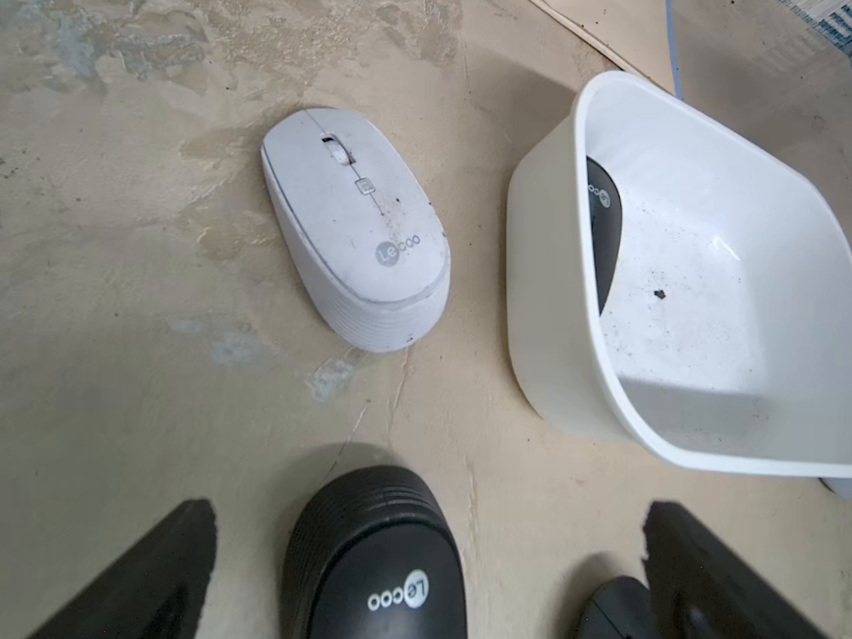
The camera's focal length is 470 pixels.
**Tell me how wide the white mouse at <357, 217> is. Use a full sentence.**
A grasp on the white mouse at <357, 217> requires a jaw opening of about 0.056 m.

**How long is the white mouse at <357, 217> physically? Use a full sentence.**
The span of the white mouse at <357, 217> along its longest direction is 0.097 m.

**Identify the one closer to the camera: the white mouse at <357, 217> or the shallow white plastic storage box at <733, 371>. Use a full sentence.**
Of the white mouse at <357, 217> and the shallow white plastic storage box at <733, 371>, the shallower in depth is the white mouse.

**Estimate how far from the lens the black mouse at <370, 577> is. Use a full sentence.**
Along the camera's viewing axis, the black mouse at <370, 577> is 0.138 m out.

